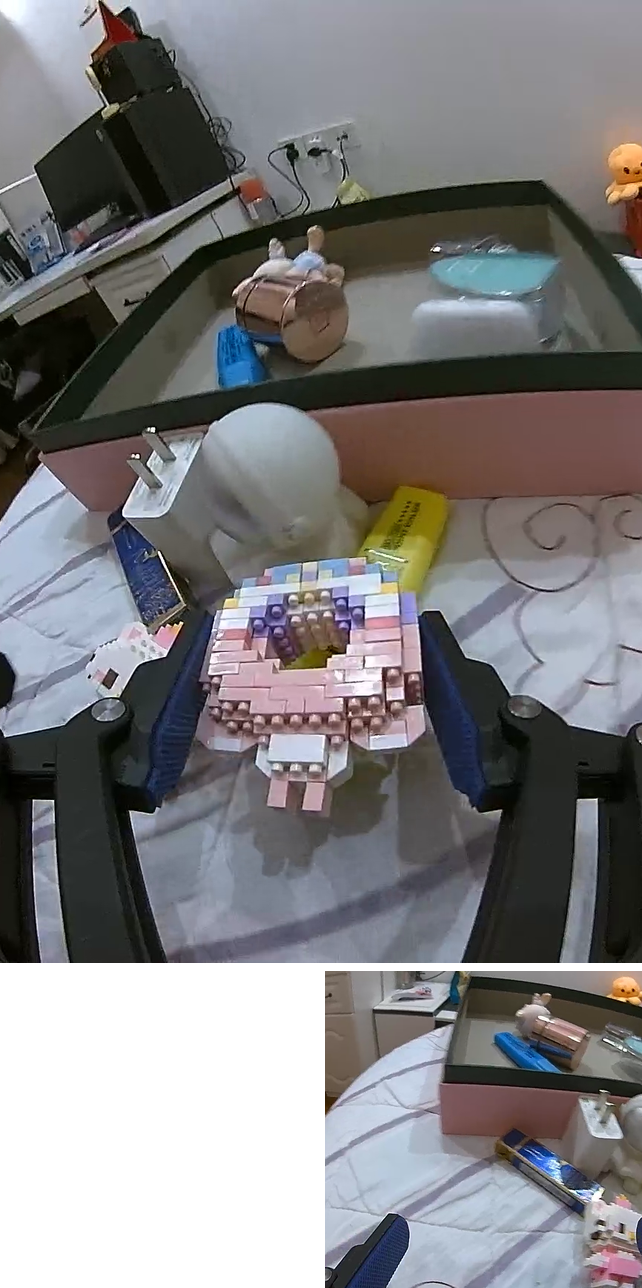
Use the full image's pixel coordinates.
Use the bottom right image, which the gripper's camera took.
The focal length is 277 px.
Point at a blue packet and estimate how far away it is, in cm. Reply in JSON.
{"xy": [549, 1171], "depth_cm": 17.6}
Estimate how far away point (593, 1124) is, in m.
0.168
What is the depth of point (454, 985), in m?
1.092
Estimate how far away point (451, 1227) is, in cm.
14.9
